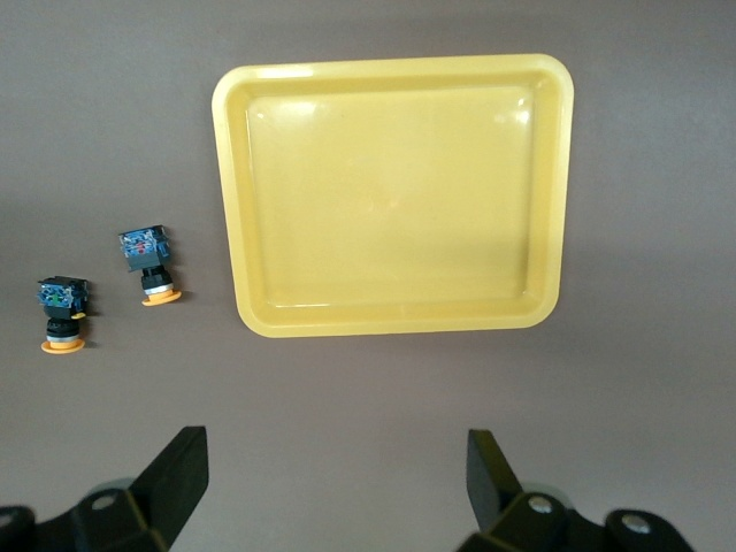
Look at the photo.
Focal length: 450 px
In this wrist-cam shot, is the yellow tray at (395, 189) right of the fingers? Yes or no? yes
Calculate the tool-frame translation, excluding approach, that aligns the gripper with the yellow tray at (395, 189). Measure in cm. right by 3.8 cm; up by 11.6 cm
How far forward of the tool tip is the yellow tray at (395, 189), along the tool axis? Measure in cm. 30.6 cm
